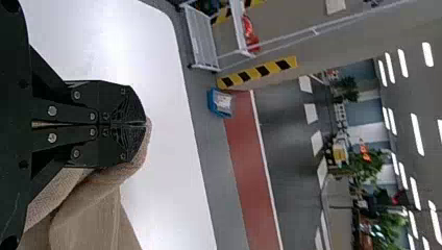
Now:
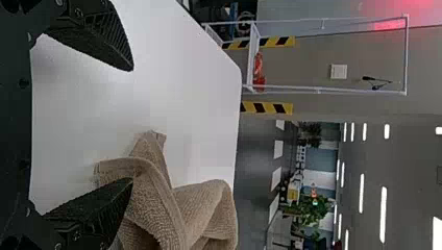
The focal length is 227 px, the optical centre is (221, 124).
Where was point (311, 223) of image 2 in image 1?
[367, 179]
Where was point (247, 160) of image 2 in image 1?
[275, 132]
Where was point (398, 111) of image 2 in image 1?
[416, 23]
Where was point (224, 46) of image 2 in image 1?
[212, 21]
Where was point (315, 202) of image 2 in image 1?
[366, 157]
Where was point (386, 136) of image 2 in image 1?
[429, 63]
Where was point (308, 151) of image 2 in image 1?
[347, 107]
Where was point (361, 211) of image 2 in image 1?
[423, 154]
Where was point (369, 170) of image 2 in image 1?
[419, 107]
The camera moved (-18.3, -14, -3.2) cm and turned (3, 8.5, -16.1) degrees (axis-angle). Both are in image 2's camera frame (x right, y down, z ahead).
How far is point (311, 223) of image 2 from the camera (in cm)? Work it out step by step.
Match in image 1: (367, 179)
Lens distortion: small
Without the rotation = (367, 179) rotated by (-3, -8.5, 16.1) degrees = (305, 219)
Parallax in x = 305 - 311 = -6 px, too small to triangulate
Depth by eye ~ 819.4 cm
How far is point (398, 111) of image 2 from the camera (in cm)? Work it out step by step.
Match in image 1: (416, 23)
Lens distortion: small
Without the rotation = (416, 23) rotated by (-3, -8.5, 16.1) degrees = (377, 93)
Parallax in x = 377 - 398 = -21 px
Pixels from centre = 377 - 221 = 156 px
Depth = (focal length * move right - pixels from centre * move ahead) / parallax = (227 * (-18.3) - 156 * (-3.2)) / (-21) = (-4154.1 - (-499.2)) / (-21) = -3654.9 / (-21) = 174.0 cm
